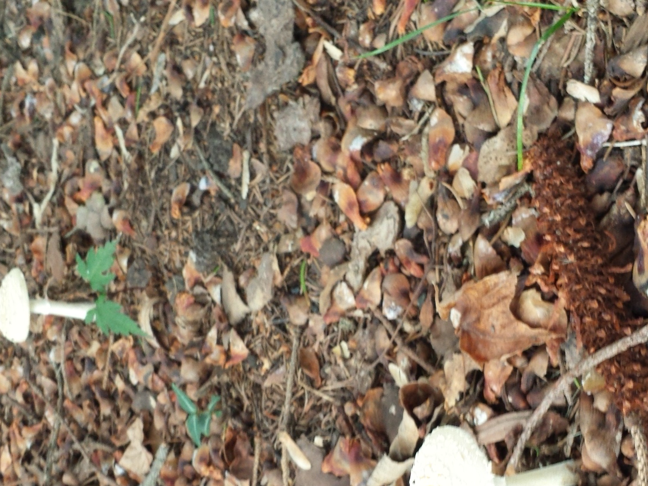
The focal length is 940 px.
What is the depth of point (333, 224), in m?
0.38
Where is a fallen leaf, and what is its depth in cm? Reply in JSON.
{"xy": [489, 319], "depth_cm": 31.4}
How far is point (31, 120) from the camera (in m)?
0.53
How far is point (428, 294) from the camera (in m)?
0.35
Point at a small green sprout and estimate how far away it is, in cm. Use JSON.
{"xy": [99, 284], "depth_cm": 45.7}
